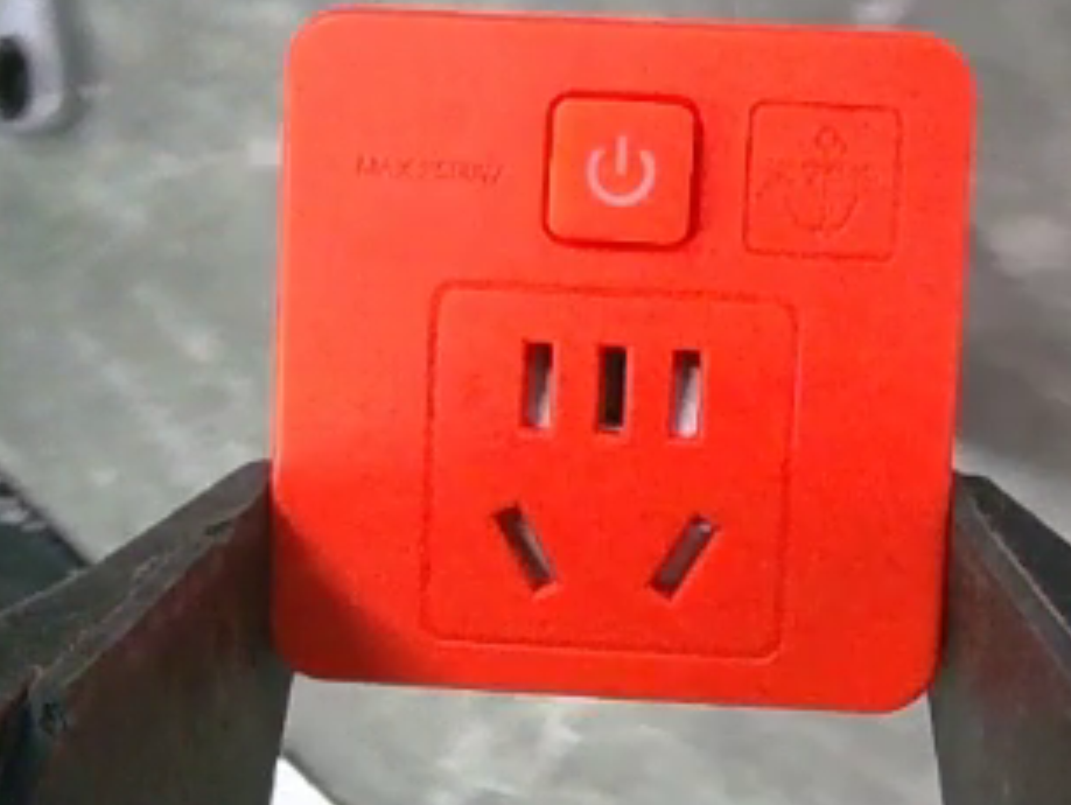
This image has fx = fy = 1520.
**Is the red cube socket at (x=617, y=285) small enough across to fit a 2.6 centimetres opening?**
No

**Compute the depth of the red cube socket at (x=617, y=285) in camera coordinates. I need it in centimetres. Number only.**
12.9

